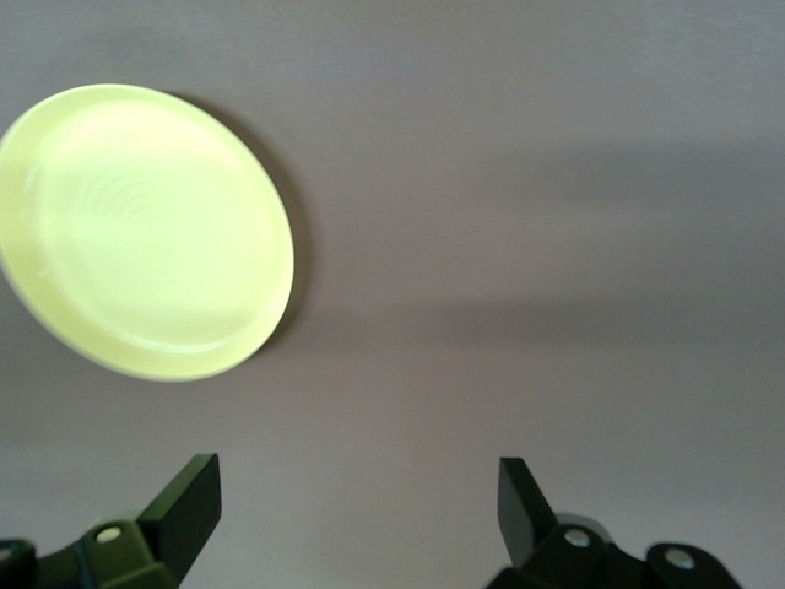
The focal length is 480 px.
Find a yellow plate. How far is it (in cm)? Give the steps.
Position in the image: (145, 236)
Edges: (146, 88), (146, 377)
Size in pixels = 377 − 88 = 289 px
Actual size ≈ 18.6 cm
Depth = focal length × actual size ÷ size in pixels = 480 × 18.6 ÷ 289 = 30.9 cm
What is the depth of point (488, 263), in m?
0.30
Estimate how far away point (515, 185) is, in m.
0.28
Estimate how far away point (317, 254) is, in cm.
30.4
